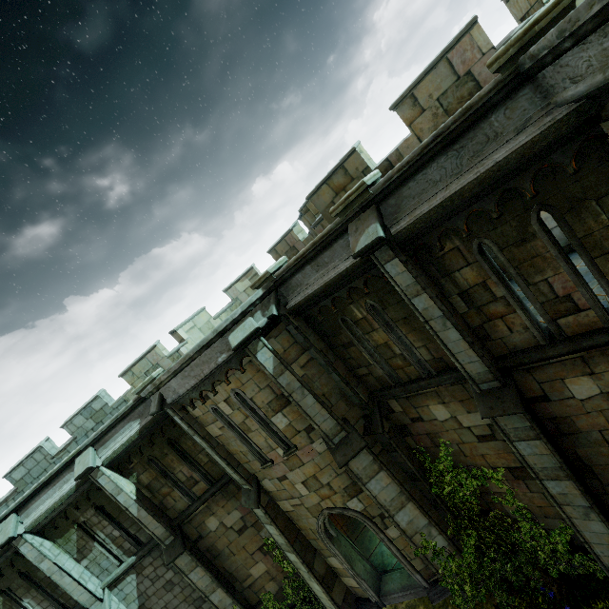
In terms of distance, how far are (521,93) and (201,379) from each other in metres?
8.84

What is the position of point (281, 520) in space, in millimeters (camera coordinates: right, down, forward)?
(-772, 7170, 10086)

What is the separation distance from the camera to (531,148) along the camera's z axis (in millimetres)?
4297

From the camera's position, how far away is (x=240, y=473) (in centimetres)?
994

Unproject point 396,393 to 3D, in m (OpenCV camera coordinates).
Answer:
(2.52, 2.44, 8.35)

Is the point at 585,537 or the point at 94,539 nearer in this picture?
the point at 585,537

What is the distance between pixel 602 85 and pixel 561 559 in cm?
1037

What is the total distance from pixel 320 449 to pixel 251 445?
2.16 meters

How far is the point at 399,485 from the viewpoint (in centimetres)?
852

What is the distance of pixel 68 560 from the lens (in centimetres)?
1134

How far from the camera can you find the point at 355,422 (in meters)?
9.05

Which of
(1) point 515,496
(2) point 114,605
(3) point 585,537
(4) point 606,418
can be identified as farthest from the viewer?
(2) point 114,605

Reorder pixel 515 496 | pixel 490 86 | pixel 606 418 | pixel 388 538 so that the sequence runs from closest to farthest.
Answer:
pixel 490 86, pixel 606 418, pixel 515 496, pixel 388 538

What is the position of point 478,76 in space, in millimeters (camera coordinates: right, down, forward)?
(3979, -5222, 6977)

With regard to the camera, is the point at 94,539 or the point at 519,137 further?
the point at 94,539

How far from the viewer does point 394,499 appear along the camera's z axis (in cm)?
853

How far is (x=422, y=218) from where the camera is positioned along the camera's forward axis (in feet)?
18.0

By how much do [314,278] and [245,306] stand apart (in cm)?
198

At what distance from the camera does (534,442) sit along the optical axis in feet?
21.1

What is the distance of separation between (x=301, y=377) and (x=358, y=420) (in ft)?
7.19

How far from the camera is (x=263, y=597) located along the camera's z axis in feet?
37.6

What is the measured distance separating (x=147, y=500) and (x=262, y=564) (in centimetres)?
510

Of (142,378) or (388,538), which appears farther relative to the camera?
(142,378)
